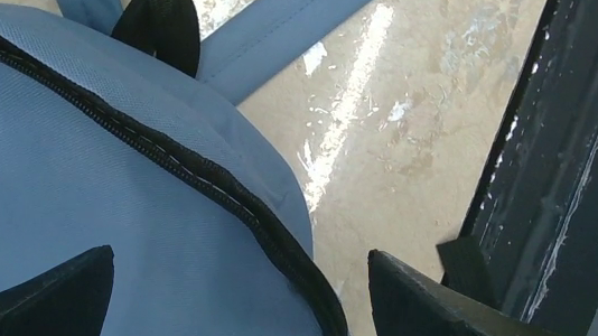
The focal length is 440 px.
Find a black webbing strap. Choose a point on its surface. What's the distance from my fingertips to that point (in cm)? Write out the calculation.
Where the fingertips would meet: at (238, 258), depth ≈ 14.8 cm
Black webbing strap: at (157, 25), depth ≈ 22.2 cm
Forward = object depth - fingertip depth = 22.2 - 14.8 = 7.4 cm
Right of the fingertips ≈ -4.6 cm
Down from the fingertips ≈ -10.6 cm
Distance = √(forward² + right² + down²) = √(7.4² + (-4.6)² + (-10.6)²) = 13.7 cm
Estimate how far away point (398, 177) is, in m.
0.30
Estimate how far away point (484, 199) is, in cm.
30.2
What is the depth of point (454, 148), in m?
0.30
